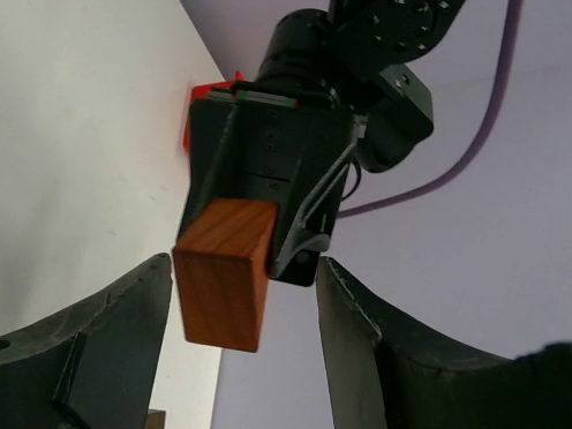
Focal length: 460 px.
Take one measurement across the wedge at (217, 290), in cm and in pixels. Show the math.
True span ≈ 5.6 cm
Edge pixels: (211, 345), (229, 199)
Apparent span = √((229 - 211)² + (345 - 199)²) = 147 px
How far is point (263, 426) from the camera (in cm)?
64.8
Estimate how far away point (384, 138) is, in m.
0.309
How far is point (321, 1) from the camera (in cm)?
68.7
